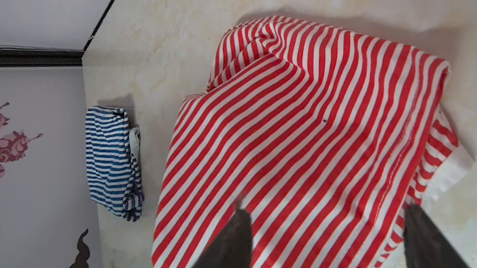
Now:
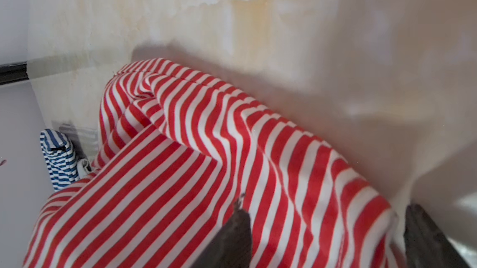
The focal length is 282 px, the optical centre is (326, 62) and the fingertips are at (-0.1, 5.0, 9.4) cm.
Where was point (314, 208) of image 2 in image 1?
[398, 80]
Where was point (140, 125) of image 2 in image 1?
[254, 58]
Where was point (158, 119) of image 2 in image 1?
[275, 49]
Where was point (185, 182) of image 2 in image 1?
[291, 90]
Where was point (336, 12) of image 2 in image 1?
out of view
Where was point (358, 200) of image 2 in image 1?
[429, 61]
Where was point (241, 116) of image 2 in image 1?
[349, 36]
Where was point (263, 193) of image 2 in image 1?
[355, 86]
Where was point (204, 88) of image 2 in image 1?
[317, 26]
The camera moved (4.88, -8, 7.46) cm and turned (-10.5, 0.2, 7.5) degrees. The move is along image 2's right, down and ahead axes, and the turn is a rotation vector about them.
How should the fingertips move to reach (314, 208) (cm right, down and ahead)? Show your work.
In image 1: (398, 80)
Lens distortion: small
With the camera's turn undone = (398, 80) rotated by (10.5, -0.2, -7.5) degrees = (396, 19)
Shift in y = 19 - 208 = -189 px
Pixels from centre = 19 - 62 = -43 px
Depth = (focal length × move down - pixels from centre × move ahead) / shift = (282 × (-8) - (-43) × 7.46) / (-189) = (-2256 - (-320.78)) / (-189) = -1935.22 / (-189) = 10.2 cm
Right of the camera ≈ -0.4 cm
Down from the camera ≈ 5.0 cm
From the fingertips = (right, down, depth) - fingertips = (-0.4, 5.0, 10.2) - (-0.1, 5.0, 9.4) = (-0.3, 0.0, 0.8) cm
Between the fingers? maybe
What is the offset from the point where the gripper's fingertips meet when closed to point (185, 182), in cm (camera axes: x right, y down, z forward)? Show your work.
In image 1: (291, 90)
Lens distortion: small
With the camera's turn undone = (291, 90) rotated by (10.5, -0.2, -7.5) degrees = (291, 43)
Shift in y = 43 - 182 = -139 px
Pixels from centre = 43 - 62 = -19 px
Depth = (focal length × move down - pixels from centre × move ahead) / shift = (282 × (-8) - (-19) × 7.46) / (-139) = (-2256 - (-141.74)) / (-139) = -2114.26 / (-139) = 15.2 cm
Right of the camera ≈ -7.6 cm
Down from the camera ≈ 6.2 cm
From the fingertips = (right, down, depth) - fingertips = (-7.6, 6.2, 15.2) - (-0.1, 5.0, 9.4) = (-7.5, 1.2, 5.8) cm
Between the fingers? no
